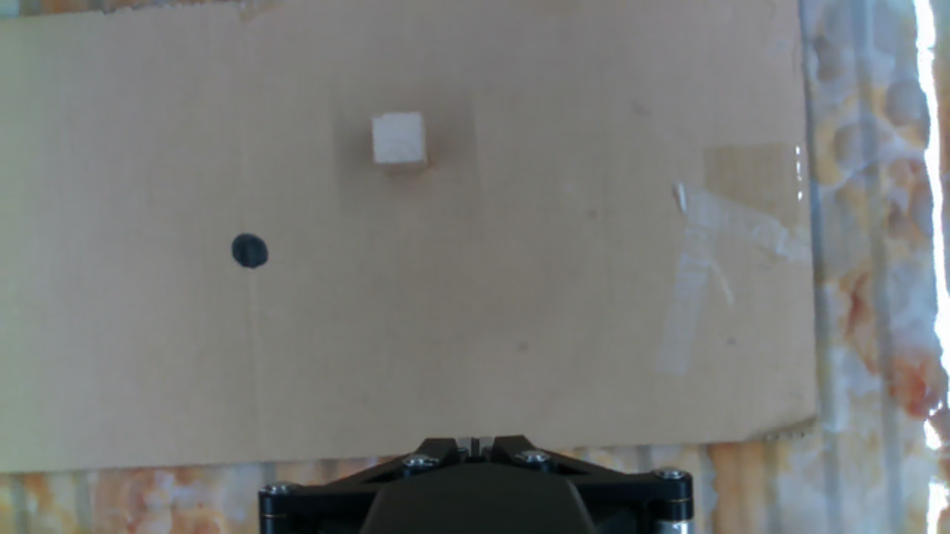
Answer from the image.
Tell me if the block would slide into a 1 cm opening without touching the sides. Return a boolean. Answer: False
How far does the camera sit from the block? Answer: About 38.6 cm from the camera.
